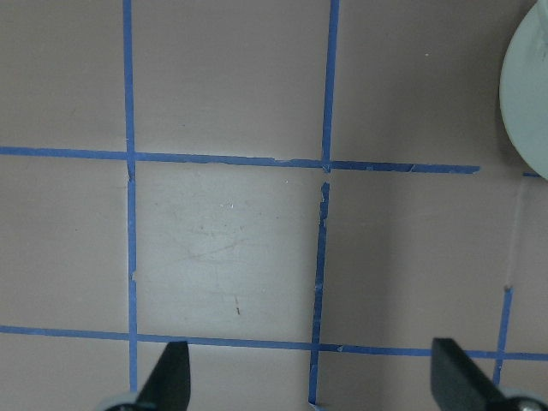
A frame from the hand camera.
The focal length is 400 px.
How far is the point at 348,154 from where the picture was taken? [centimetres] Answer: 47.8 centimetres
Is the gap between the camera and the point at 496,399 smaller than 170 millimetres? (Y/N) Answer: Y
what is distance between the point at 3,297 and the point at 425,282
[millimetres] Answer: 551 millimetres
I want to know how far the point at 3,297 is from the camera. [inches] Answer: 20.5 inches
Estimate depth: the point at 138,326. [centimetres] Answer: 52.3 centimetres
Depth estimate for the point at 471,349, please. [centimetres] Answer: 51.4 centimetres
